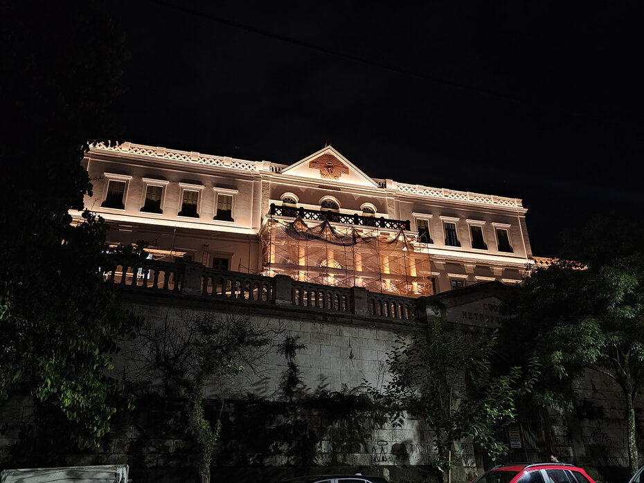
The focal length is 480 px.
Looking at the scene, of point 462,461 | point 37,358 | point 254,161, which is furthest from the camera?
point 254,161

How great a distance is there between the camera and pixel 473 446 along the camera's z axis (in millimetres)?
13688

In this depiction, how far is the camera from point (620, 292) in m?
12.6

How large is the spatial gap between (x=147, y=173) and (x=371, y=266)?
14.9 metres

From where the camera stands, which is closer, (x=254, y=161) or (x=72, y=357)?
(x=72, y=357)

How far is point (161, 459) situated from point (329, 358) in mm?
4906

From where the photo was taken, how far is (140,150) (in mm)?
30500

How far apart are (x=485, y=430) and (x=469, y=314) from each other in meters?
6.49

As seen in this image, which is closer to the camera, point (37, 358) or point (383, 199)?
point (37, 358)

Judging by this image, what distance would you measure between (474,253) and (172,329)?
2597 cm

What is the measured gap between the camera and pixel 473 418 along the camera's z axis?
998 centimetres

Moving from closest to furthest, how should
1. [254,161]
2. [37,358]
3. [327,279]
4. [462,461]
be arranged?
[37,358] → [462,461] → [327,279] → [254,161]

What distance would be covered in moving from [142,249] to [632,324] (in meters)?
12.5

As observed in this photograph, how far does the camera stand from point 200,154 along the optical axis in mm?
31484

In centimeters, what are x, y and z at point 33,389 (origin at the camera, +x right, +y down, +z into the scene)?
(-519, 268, 870)

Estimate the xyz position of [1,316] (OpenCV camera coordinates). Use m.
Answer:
(-4.97, 1.17, 7.50)

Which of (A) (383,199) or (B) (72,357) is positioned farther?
(A) (383,199)

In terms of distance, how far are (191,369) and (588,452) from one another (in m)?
12.4

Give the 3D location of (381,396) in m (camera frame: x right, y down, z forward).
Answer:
(1.44, 3.75, 11.64)

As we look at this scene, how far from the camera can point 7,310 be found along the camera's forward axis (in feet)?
25.3

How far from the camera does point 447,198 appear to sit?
35469mm

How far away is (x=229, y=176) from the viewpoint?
3131cm

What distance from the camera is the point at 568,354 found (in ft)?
41.7
